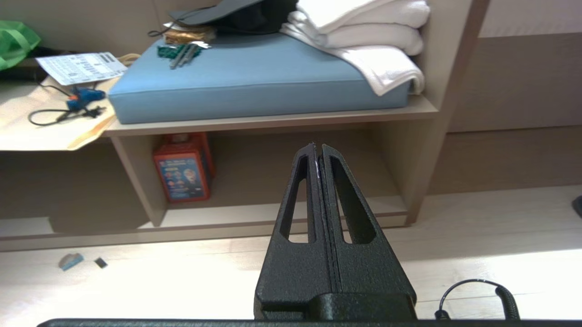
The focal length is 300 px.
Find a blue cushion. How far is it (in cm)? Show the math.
Pixel: (261, 75)
Edges: (116, 83), (355, 69)
Size in the image = sqrt((355 - 116)^2 + (83 - 69)^2) = 239 px
True size ≈ 56.2 cm
Depth = focal length * true size / size in the image = 300 * 56.2 / 239 = 70.5 cm
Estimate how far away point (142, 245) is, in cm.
94.0
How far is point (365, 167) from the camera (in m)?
1.087
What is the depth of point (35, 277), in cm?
86.2
